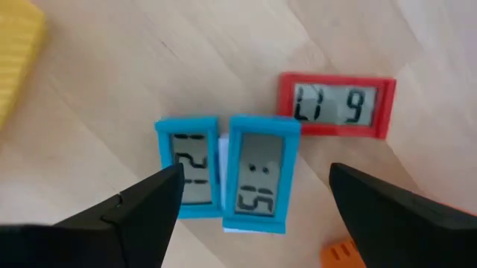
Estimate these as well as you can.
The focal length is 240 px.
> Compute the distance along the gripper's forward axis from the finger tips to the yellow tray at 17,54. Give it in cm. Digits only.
2.7
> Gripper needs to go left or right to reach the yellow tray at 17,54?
left
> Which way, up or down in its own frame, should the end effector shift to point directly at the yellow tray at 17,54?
up
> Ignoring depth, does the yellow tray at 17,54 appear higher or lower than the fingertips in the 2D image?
higher
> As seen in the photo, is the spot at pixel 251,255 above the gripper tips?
no
